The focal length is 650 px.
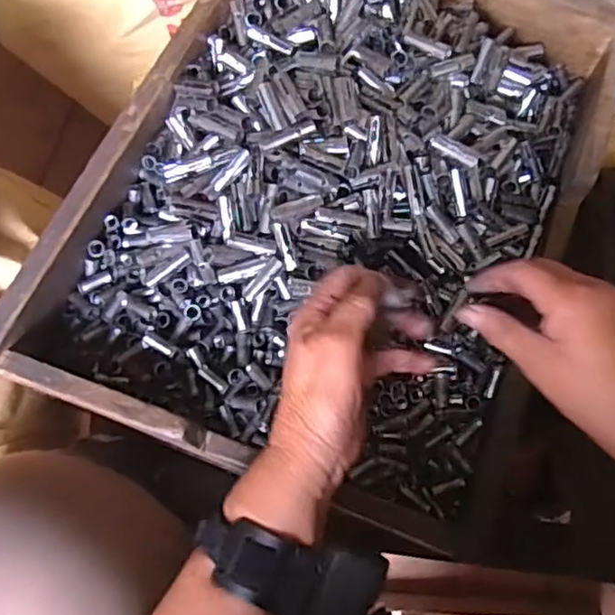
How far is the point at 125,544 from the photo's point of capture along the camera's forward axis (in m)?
0.41

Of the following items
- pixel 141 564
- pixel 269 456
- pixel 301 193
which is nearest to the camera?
pixel 269 456

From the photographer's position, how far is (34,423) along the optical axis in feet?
1.74

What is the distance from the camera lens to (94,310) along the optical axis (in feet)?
1.60

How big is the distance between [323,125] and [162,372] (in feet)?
0.71

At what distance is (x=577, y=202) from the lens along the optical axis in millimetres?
490

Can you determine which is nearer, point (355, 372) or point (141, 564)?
point (355, 372)

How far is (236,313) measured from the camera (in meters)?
0.48

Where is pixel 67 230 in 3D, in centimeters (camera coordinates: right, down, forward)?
(-16.6, -5.5, 45.9)

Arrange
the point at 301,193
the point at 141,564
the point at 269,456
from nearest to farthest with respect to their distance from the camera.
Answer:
the point at 269,456, the point at 141,564, the point at 301,193

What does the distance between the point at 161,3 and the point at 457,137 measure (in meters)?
0.40

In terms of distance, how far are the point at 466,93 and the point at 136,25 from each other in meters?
0.42

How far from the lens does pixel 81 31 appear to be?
29.44 inches

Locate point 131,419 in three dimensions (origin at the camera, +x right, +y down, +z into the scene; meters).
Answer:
(-0.112, 0.070, 0.429)

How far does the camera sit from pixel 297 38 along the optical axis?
1.648 feet

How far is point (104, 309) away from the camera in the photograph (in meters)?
0.49

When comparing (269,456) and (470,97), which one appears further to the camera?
(470,97)

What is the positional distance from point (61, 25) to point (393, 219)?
0.51 metres

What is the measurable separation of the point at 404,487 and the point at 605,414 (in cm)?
15.9

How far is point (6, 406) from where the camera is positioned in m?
0.50

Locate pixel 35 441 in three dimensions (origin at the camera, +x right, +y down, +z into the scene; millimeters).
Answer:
(-213, 103, 534)

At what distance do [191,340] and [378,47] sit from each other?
10.75 inches

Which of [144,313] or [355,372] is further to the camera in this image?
[144,313]
